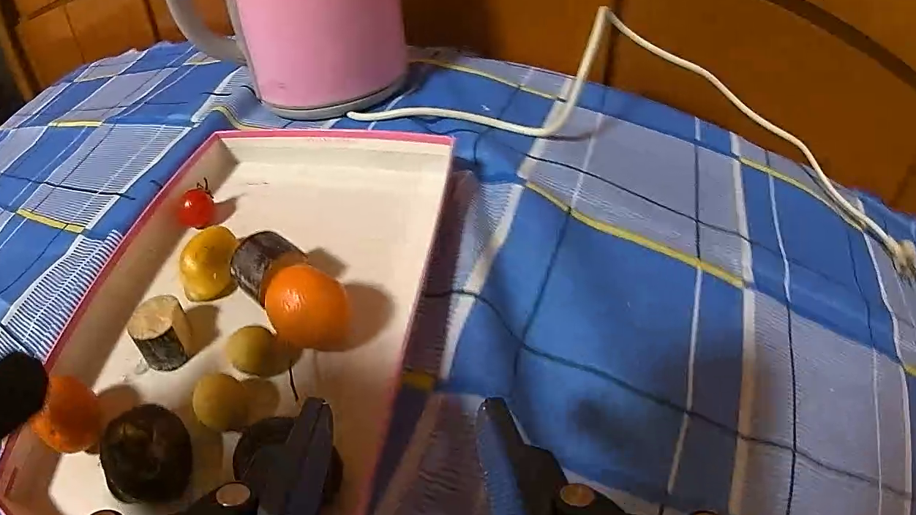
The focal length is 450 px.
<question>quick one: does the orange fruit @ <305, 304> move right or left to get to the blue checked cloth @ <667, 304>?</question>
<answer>right</answer>
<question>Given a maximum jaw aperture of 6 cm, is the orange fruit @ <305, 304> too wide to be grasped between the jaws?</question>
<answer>no</answer>
